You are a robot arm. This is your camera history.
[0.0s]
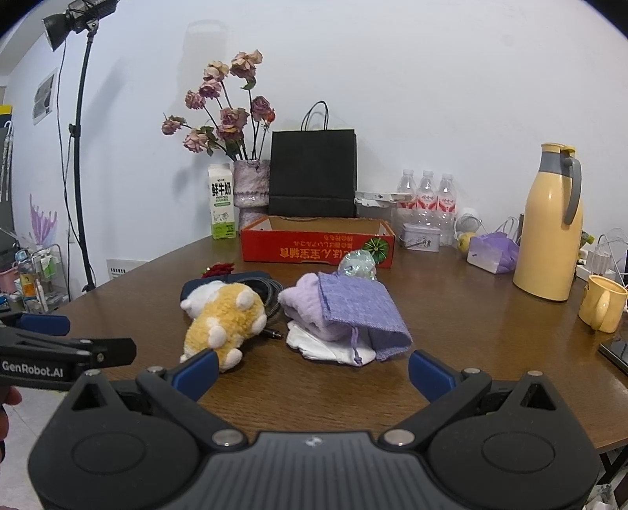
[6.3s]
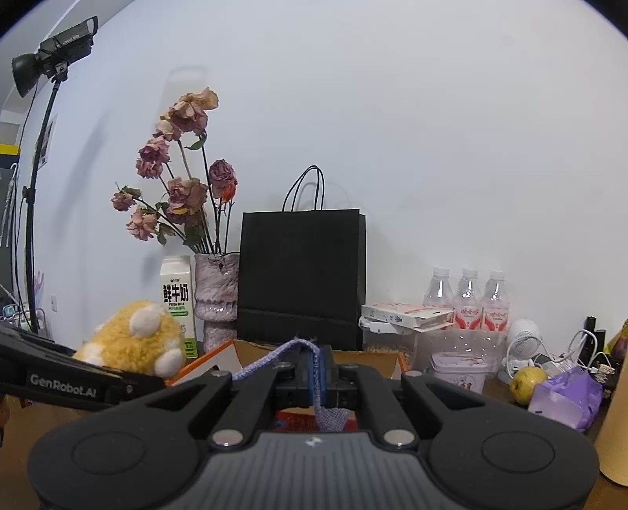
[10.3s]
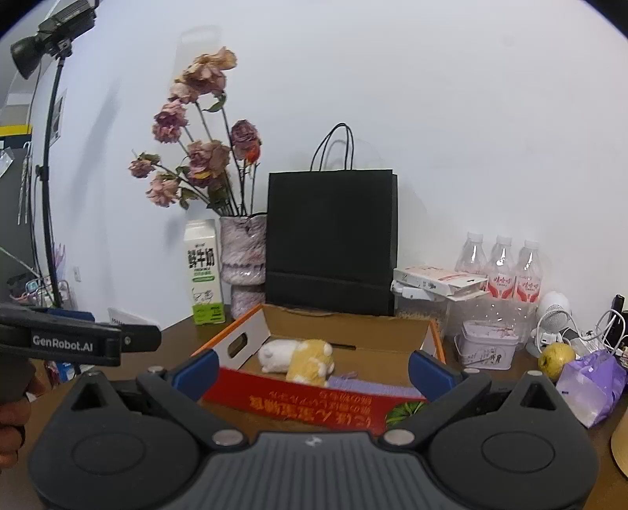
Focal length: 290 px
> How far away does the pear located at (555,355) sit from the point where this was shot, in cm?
35.1
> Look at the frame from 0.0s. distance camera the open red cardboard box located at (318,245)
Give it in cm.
60.6
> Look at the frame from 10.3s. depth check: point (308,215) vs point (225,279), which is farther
point (225,279)
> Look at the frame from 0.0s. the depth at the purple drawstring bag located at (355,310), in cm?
28.5
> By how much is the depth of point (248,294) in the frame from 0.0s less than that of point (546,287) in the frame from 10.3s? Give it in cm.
17.9
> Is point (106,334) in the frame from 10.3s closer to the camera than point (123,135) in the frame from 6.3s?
yes
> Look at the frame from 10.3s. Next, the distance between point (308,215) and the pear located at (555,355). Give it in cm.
51.5
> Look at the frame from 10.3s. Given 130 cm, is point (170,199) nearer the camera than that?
yes
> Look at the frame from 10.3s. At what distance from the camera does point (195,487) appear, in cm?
3.9
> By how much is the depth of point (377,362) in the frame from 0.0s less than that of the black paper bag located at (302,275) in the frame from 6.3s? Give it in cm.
25.0
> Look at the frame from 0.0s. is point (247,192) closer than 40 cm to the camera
no
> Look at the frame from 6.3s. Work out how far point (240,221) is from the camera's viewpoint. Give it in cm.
71.0
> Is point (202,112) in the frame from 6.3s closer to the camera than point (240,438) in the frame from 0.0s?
no
